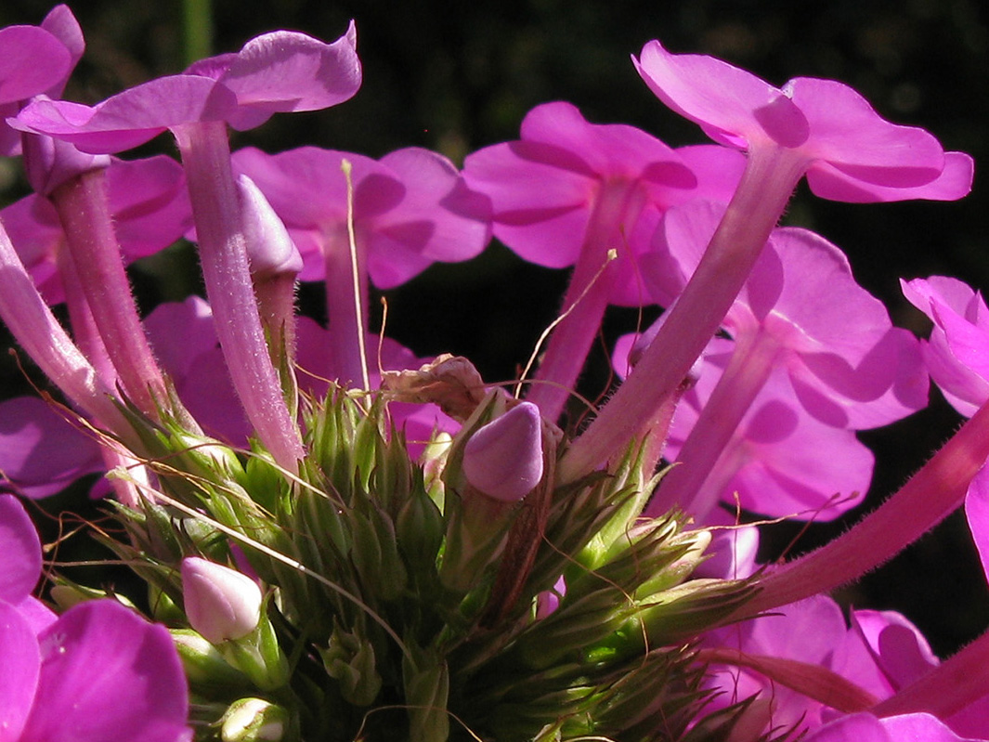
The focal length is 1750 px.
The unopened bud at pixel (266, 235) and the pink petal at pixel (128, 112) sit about 20 millimeters from each other.
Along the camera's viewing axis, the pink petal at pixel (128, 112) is 98 millimeters out.
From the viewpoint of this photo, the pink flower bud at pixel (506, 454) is 97 millimeters away.
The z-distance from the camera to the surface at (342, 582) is 108 millimeters.
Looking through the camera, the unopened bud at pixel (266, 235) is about 117 millimeters away.
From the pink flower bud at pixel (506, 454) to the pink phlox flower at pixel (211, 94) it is 26 millimeters.
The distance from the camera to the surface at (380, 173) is 127 millimeters.
